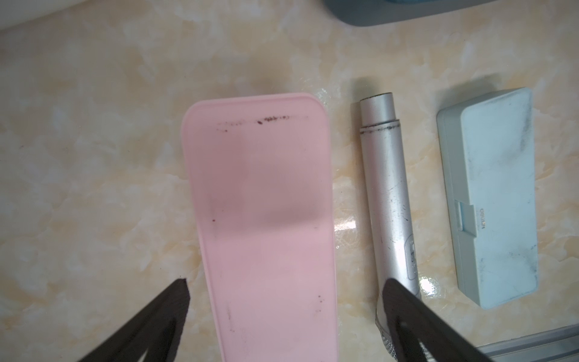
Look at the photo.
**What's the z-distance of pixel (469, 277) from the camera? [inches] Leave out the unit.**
8.1

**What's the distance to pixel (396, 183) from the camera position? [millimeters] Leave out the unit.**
163

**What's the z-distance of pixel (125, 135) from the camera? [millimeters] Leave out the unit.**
167

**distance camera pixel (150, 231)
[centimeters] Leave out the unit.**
18.4

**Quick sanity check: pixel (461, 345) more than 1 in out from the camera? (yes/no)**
yes

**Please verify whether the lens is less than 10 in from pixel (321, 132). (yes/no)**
yes

